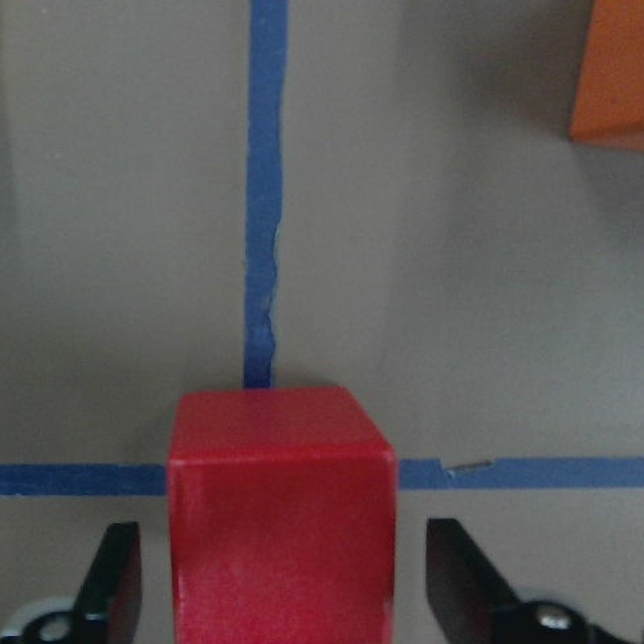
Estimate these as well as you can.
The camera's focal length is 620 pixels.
> What's the range from the camera to the red block @ (283, 475), in metres?
0.133 m.
> wrist view, how much up or down to line the jaws with the red block @ (283, 475), in metres?
Up by 0.028 m.
